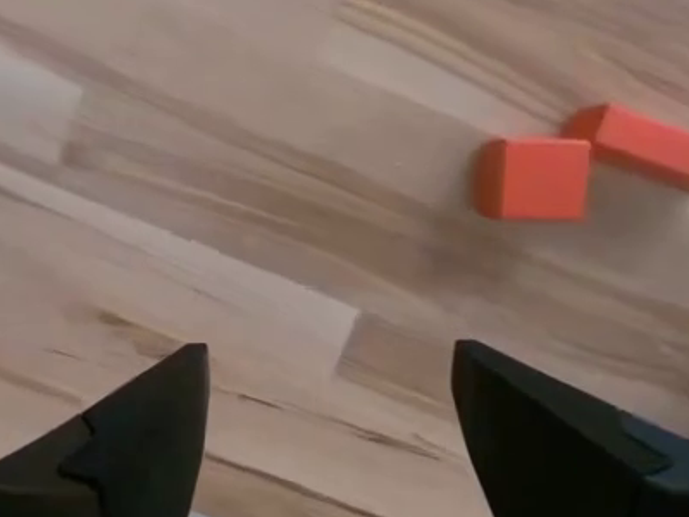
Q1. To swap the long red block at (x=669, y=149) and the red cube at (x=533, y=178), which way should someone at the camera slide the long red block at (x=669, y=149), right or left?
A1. Left.

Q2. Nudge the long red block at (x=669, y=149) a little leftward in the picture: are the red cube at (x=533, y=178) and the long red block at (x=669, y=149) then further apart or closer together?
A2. Closer together.

